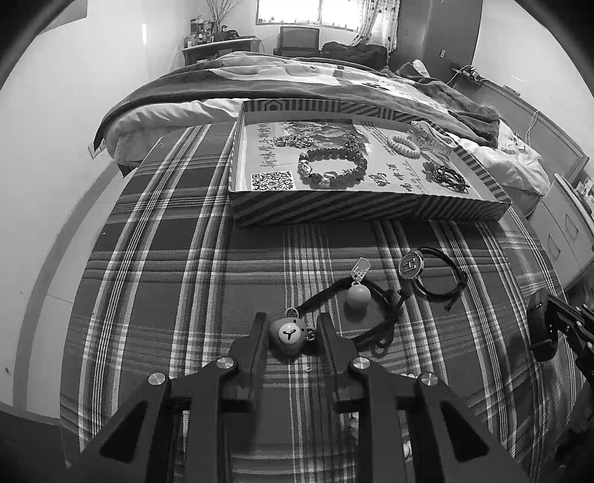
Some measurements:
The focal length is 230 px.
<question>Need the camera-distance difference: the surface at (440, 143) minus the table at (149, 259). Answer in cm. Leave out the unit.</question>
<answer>9.5</answer>
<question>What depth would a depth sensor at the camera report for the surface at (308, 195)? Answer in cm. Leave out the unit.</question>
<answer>15.0</answer>
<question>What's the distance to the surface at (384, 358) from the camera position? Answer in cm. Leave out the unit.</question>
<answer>12.0</answer>
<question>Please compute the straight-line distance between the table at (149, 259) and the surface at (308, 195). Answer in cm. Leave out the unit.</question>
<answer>12.8</answer>
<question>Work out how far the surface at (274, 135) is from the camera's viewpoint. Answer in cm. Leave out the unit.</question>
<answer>25.9</answer>
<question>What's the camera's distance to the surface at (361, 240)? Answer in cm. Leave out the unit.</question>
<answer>17.1</answer>
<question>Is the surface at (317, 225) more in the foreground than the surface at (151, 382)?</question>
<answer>no</answer>
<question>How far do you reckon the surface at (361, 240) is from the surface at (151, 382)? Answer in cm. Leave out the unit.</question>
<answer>16.1</answer>
